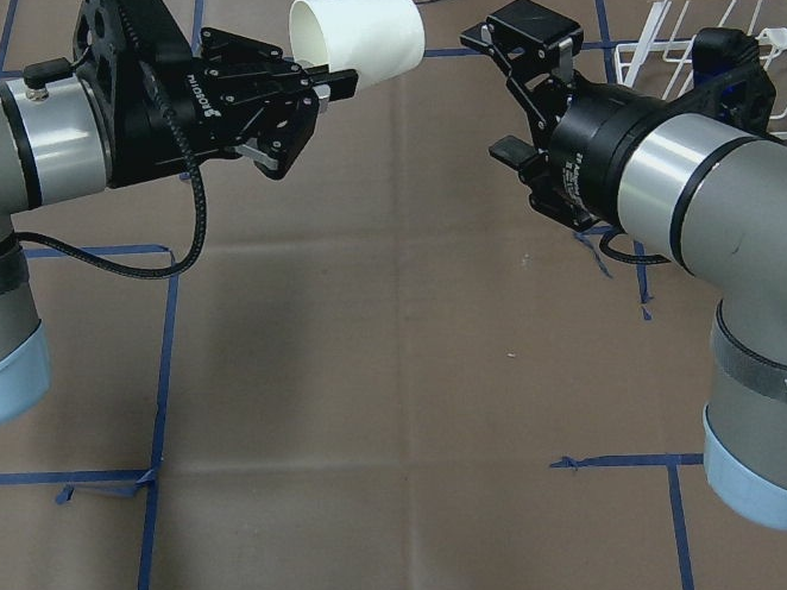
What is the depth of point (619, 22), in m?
0.987
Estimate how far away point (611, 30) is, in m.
0.985
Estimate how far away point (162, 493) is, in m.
0.789
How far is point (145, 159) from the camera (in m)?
0.501
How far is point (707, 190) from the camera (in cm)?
39.1
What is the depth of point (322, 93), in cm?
56.0
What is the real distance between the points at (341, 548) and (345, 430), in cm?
10.8
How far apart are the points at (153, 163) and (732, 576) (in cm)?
60.7
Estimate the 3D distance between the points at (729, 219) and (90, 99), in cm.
35.0
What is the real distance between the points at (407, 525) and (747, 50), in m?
0.506
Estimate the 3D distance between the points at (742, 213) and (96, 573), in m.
0.658
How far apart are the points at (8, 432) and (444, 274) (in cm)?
46.3
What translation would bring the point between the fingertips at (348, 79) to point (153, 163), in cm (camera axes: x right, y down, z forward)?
-11.4, 7.0, -9.2
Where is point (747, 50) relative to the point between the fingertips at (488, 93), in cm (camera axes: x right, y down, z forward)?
13.1, -0.1, -12.3
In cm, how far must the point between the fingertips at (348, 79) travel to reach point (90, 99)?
18.8
